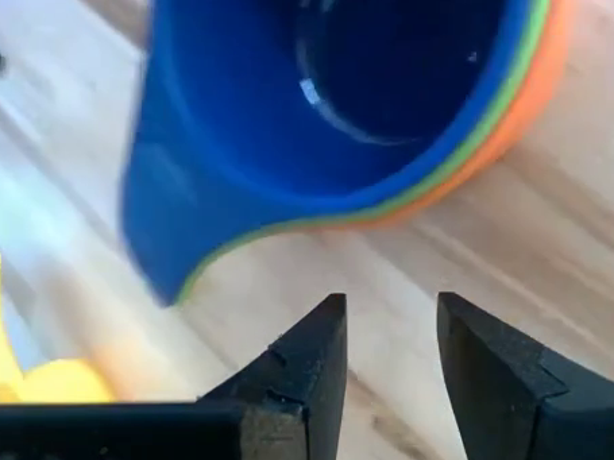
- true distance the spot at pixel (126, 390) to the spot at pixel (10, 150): 16 cm
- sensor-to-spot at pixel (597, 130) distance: 10 cm
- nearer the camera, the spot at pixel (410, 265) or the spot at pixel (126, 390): The spot at pixel (410, 265)
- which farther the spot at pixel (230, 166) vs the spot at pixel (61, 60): The spot at pixel (61, 60)
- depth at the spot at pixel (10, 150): 29 cm
